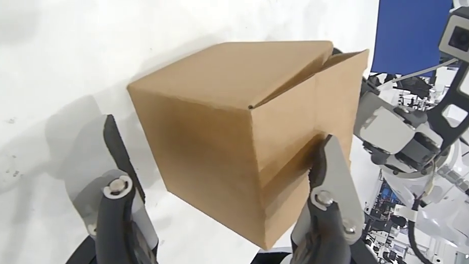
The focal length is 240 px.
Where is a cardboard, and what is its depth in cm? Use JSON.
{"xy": [236, 120], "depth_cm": 8.6}
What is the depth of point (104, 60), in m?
0.118
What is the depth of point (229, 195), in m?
0.115
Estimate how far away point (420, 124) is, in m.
0.177
